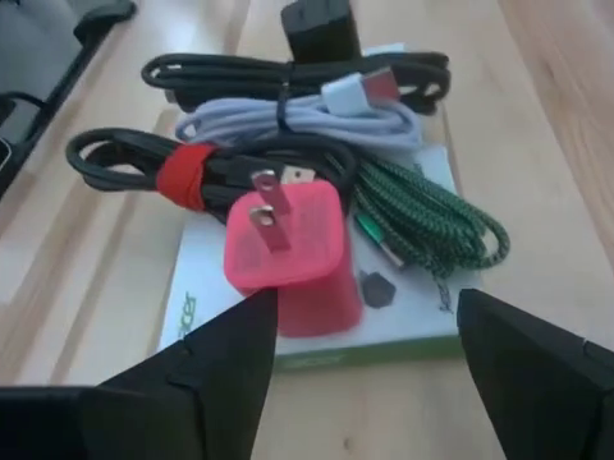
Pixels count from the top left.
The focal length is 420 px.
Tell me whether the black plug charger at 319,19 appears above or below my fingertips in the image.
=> above
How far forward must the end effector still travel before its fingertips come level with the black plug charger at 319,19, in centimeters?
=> approximately 11.1 centimeters
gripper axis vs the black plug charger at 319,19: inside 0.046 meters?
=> no
